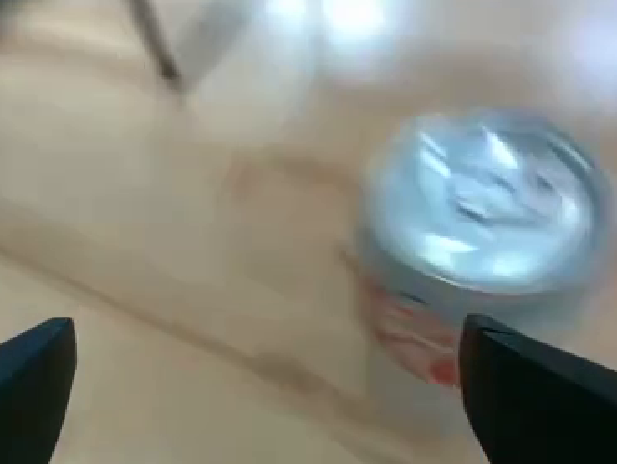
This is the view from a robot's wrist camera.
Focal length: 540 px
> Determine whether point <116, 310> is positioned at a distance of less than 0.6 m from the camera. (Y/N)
Y.
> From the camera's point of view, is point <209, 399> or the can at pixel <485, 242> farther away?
point <209, 399>
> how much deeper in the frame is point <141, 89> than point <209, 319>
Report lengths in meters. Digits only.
0.103
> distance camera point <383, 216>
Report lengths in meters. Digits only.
0.142
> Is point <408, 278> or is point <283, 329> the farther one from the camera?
point <283, 329>
